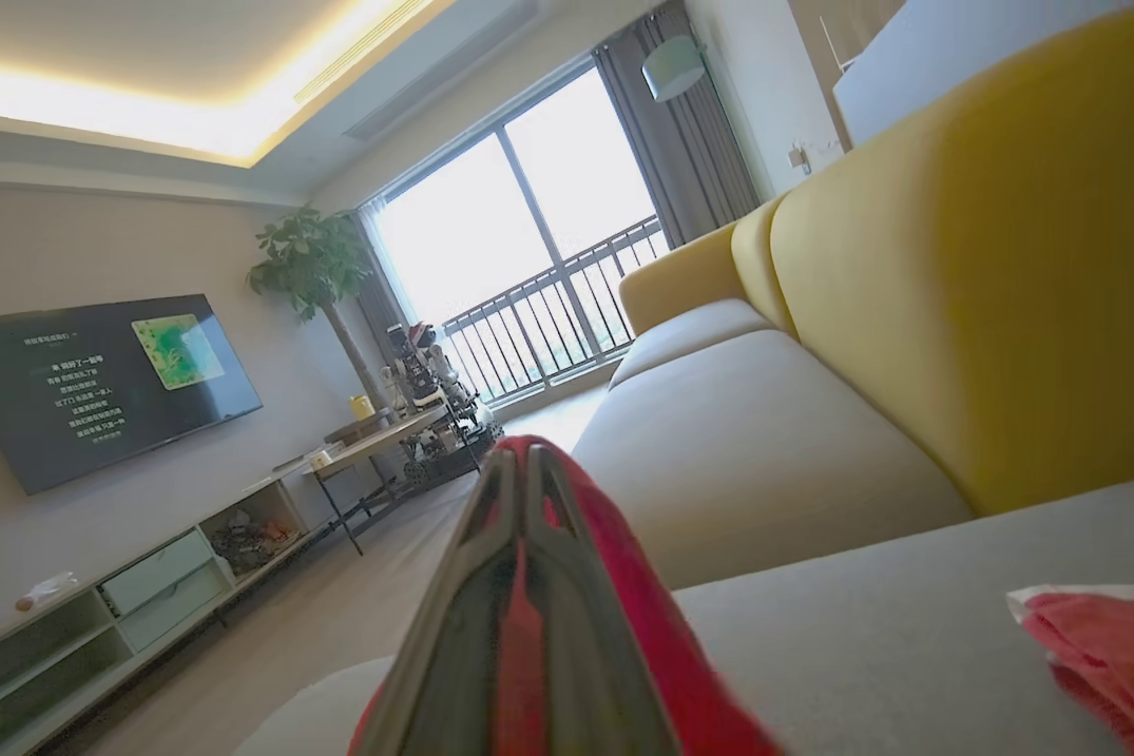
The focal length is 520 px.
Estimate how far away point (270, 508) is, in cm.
272.4
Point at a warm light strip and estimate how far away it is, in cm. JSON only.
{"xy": [51, 90], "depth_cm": 231.3}
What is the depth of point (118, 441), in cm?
231.5
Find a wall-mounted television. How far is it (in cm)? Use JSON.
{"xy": [98, 382], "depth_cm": 232.6}
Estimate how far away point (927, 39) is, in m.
0.919
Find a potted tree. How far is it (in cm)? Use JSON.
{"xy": [310, 260], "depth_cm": 353.7}
